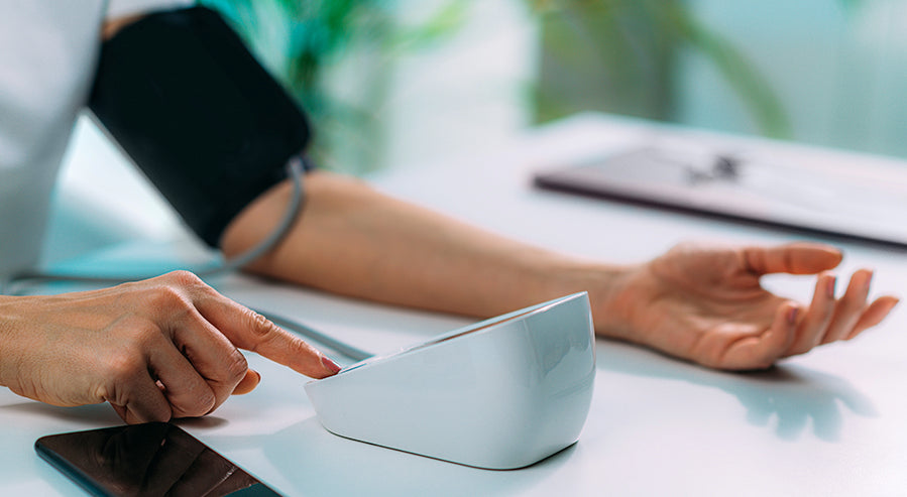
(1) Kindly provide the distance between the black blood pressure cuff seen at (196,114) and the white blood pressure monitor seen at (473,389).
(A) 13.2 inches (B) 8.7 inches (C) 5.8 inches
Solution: (A) 13.2 inches
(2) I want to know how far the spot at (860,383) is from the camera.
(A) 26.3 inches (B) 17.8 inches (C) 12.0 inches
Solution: (A) 26.3 inches
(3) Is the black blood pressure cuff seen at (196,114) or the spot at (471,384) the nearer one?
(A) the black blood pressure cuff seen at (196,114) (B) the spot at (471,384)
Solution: (B) the spot at (471,384)
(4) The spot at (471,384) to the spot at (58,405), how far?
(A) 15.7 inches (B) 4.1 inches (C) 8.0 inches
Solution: (C) 8.0 inches
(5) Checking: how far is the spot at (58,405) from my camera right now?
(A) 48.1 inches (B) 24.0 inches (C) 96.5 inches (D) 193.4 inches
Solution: (B) 24.0 inches
